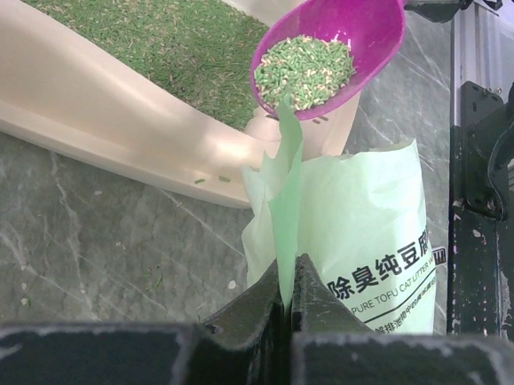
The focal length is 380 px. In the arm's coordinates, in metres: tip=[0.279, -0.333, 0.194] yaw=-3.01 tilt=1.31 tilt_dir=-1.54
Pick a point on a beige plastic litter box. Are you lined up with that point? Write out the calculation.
Beige plastic litter box: at (28, 79)
Where the gripper would land if it went straight down: (220, 320)
Gap right in the image ~ -0.134 m
Gap up in the image ~ 0.107 m
Image right, in the arm's axes = (cos(yaw), sin(yaw)) = (cos(-3.01), sin(-3.01)) = (-0.991, -0.131)
Image up, in the arm's axes = (-sin(yaw), cos(yaw)) = (0.131, -0.991)
Move = gap right * image right + gap up * image up = -0.134 * (-0.991, -0.131) + 0.107 * (0.131, -0.991) = (0.147, -0.088) m
Goal = tip + move = (0.279, -0.333) + (0.147, -0.088) = (0.426, -0.421) m
Length of the move = sqrt(0.147**2 + (-0.088)**2) = 0.171 m
Lined up (within 0.02 m)? 0.171 >= 0.02, so no
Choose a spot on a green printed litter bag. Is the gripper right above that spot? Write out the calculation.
Green printed litter bag: at (344, 217)
Where the gripper would land if it went straight down: (220, 320)
Gap right in the image ~ 0.033 m
Gap up in the image ~ 0.032 m
Image right, in the arm's axes = (cos(yaw), sin(yaw)) = (cos(-3.01), sin(-3.01)) = (-0.991, -0.131)
Image up, in the arm's axes = (-sin(yaw), cos(yaw)) = (0.131, -0.991)
Move = gap right * image right + gap up * image up = 0.033 * (-0.991, -0.131) + 0.032 * (0.131, -0.991) = (-0.029, -0.036) m
Goal = tip + move = (0.279, -0.333) + (-0.029, -0.036) = (0.250, -0.369) m
Length of the move = sqrt((-0.029)**2 + (-0.036)**2) = 0.046 m
Lined up (within 0.02 m)? 0.046 >= 0.02, so no
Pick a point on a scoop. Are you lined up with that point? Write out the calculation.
Scoop: at (363, 22)
Where the gripper would land if it went straight down: (220, 320)
Gap right in the image ~ 0.045 m
Gap up in the image ~ 0.164 m
Image right, in the arm's axes = (cos(yaw), sin(yaw)) = (cos(-3.01), sin(-3.01)) = (-0.991, -0.131)
Image up, in the arm's axes = (-sin(yaw), cos(yaw)) = (0.131, -0.991)
Move = gap right * image right + gap up * image up = 0.045 * (-0.991, -0.131) + 0.164 * (0.131, -0.991) = (-0.023, -0.168) m
Goal = tip + move = (0.279, -0.333) + (-0.023, -0.168) = (0.256, -0.501) m
Length of the move = sqrt((-0.023)**2 + (-0.168)**2) = 0.170 m
Lined up (within 0.02 m)? 0.170 >= 0.02, so no
